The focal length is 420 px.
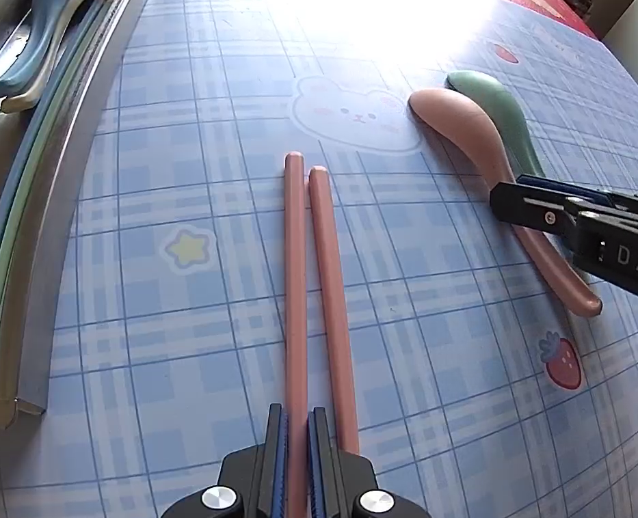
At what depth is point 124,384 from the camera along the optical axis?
0.117m

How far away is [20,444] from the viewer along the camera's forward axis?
0.098m

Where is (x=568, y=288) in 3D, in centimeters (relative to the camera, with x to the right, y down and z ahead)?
(11.6, 1.0, 17.1)

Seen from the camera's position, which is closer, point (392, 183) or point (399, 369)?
point (399, 369)

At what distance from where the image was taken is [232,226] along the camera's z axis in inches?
6.01

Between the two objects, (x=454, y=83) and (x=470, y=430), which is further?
(x=454, y=83)

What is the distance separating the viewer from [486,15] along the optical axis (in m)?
0.329

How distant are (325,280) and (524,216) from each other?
0.315ft

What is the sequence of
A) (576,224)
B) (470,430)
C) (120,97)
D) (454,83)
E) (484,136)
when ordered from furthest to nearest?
(454,83) → (484,136) → (120,97) → (470,430) → (576,224)

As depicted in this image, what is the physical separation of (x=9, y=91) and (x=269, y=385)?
6.36 inches

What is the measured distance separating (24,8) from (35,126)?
13.1cm

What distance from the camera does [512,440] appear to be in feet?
0.466

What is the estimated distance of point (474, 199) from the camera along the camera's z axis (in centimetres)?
19.4

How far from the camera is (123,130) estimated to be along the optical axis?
0.530ft

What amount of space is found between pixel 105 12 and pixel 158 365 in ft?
0.673

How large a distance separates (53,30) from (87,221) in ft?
0.420

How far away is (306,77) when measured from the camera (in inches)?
8.06

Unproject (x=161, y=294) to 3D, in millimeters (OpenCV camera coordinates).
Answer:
(-53, 11, 133)

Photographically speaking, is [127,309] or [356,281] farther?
[356,281]

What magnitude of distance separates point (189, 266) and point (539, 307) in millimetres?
153

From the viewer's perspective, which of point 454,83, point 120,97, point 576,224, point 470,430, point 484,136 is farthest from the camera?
point 454,83

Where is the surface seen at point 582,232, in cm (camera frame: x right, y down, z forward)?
(8.4, -1.1, 11.6)

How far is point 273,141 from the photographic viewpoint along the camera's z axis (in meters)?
0.177
